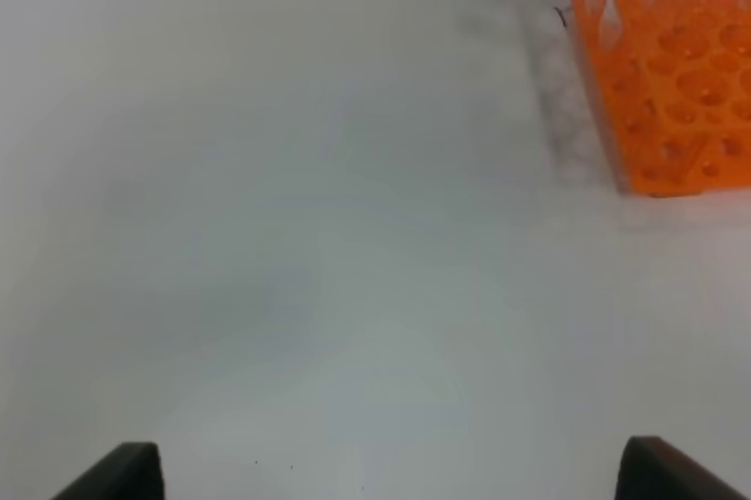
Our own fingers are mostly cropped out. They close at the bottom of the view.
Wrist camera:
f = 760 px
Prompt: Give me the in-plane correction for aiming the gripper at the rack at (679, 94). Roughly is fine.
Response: It needs 165 millimeters right and 19 millimeters up.

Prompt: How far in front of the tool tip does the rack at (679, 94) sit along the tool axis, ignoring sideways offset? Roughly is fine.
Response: 325 millimeters.

